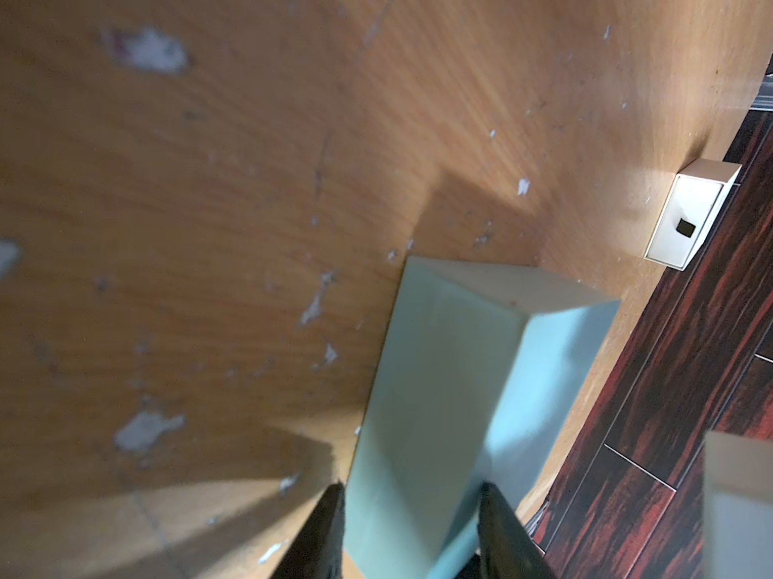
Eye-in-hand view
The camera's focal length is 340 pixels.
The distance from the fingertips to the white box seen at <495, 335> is 5.4 cm.
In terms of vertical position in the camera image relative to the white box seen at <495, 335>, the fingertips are further down.
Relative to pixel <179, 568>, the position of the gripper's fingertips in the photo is higher.
